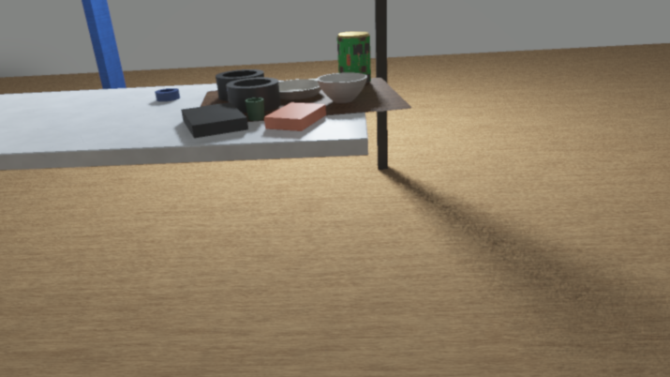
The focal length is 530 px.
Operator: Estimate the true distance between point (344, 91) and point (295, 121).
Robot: 18 cm.
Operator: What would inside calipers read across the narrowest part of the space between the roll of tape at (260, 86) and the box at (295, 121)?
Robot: 6 cm.
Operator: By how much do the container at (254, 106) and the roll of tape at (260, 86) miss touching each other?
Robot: 3 cm.
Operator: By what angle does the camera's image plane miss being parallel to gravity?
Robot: 22 deg.
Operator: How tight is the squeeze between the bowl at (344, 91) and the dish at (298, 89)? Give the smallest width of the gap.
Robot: 3 cm.
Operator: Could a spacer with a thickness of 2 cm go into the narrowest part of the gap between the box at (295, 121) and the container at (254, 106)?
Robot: Yep.
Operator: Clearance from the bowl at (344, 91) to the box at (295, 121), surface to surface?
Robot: 7 cm.
